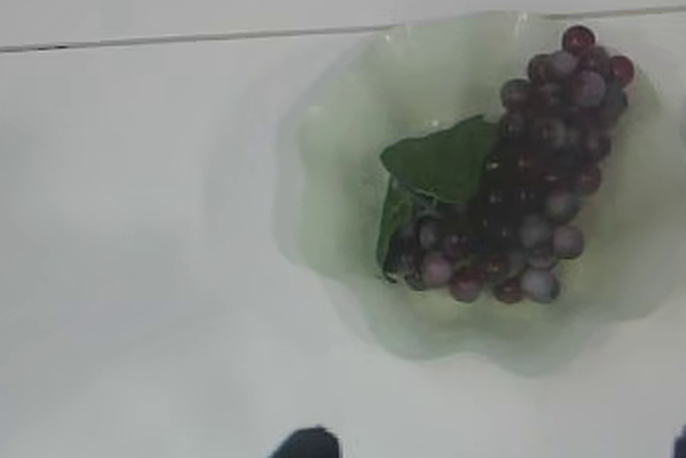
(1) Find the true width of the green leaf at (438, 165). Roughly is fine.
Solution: About 0.05 m.
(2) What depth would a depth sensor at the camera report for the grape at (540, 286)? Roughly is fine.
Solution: About 0.54 m.
